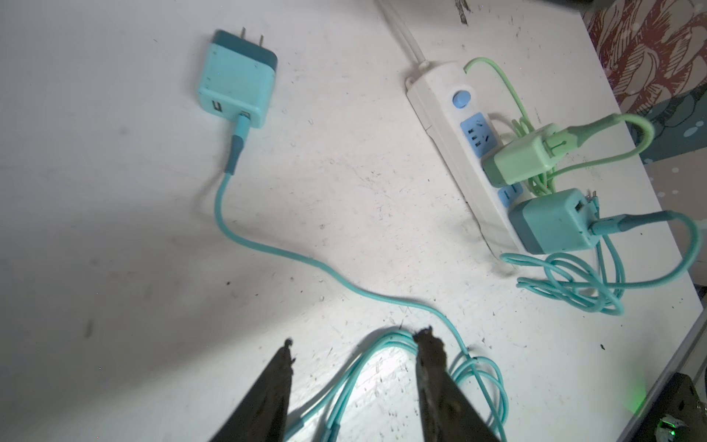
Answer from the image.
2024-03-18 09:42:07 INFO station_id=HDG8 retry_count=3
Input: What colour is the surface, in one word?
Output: White
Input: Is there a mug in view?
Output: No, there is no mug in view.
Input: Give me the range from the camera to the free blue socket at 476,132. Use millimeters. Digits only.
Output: 226
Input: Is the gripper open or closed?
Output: Open, with its fingers apart
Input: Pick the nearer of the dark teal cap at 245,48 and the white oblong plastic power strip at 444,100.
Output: dark teal cap
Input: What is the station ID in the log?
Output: The station ID in the log is HDG8.
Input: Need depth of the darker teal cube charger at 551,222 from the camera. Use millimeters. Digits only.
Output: 194
